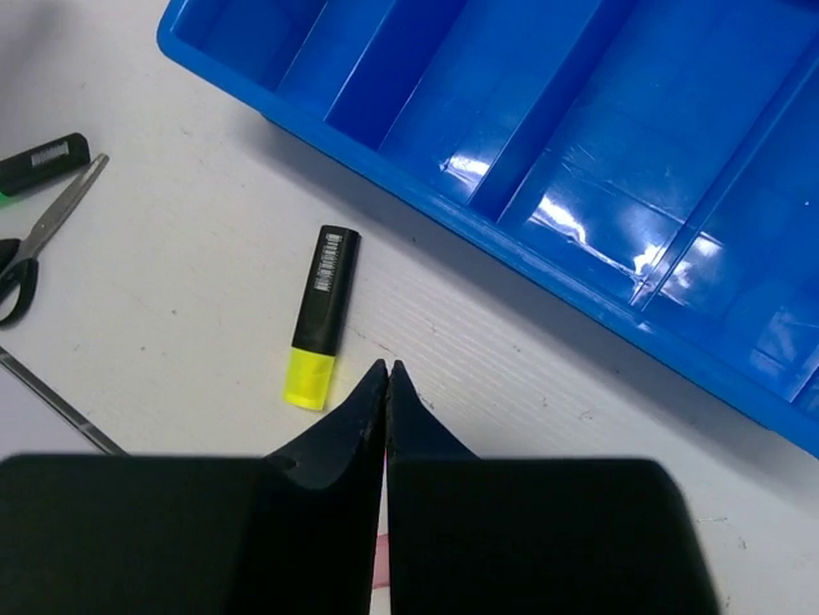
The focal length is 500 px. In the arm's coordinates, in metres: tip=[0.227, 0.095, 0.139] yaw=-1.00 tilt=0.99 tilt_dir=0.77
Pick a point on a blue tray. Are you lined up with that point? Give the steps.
Blue tray: at (621, 146)
Spot straight below the gripper: (466, 363)
Gap right in the picture ≈ 0.079 m
Gap up in the picture ≈ 0.108 m
Picture right, in the arm's axes = (cos(yaw), sin(yaw)) = (cos(-1.00), sin(-1.00)) = (0.540, -0.841)
Picture up, in the arm's axes = (-sin(yaw), cos(yaw)) = (0.841, 0.540)
Move = gap right × picture right + gap up × picture up = 0.079 × (0.540, -0.841) + 0.108 × (0.841, 0.540) = (0.133, -0.008) m
Target = tip + move = (0.227, 0.095) + (0.133, -0.008) = (0.360, 0.087) m
Length of the move = √(0.133² + (-0.008)²) = 0.133 m
Lined up (within 0.02 m)? 0.133 ≥ 0.02, so no
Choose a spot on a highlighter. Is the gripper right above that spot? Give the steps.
Highlighter: at (320, 327)
Spot straight below the gripper: (466, 363)
Gap right in the picture ≈ -0.080 m
Gap up in the picture ≈ 0.019 m
Picture right, in the arm's axes = (cos(yaw), sin(yaw)) = (cos(-1.00), sin(-1.00)) = (0.540, -0.841)
Picture up, in the arm's axes = (-sin(yaw), cos(yaw)) = (0.841, 0.540)
Move = gap right × picture right + gap up × picture up = -0.080 × (0.540, -0.841) + 0.019 × (0.841, 0.540) = (-0.027, 0.078) m
Target = tip + move = (0.227, 0.095) + (-0.027, 0.078) = (0.200, 0.173) m
Length of the move = √((-0.027)² + 0.078²) = 0.083 m
Lined up (within 0.02 m)? 0.083 ≥ 0.02, so no
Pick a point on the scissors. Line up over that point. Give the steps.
Scissors: at (18, 255)
Spot straight below the gripper: (466, 363)
Gap right in the picture ≈ -0.336 m
Gap up in the picture ≈ 0.074 m
Picture right, in the arm's axes = (cos(yaw), sin(yaw)) = (cos(-1.00), sin(-1.00)) = (0.540, -0.841)
Picture up, in the arm's axes = (-sin(yaw), cos(yaw)) = (0.841, 0.540)
Move = gap right × picture right + gap up × picture up = -0.336 × (0.540, -0.841) + 0.074 × (0.841, 0.540) = (-0.119, 0.323) m
Target = tip + move = (0.227, 0.095) + (-0.119, 0.323) = (0.108, 0.418) m
Length of the move = √((-0.119)² + 0.323²) = 0.344 m
Lined up already (within 0.02 m)? 0.344 ≥ 0.02, so no
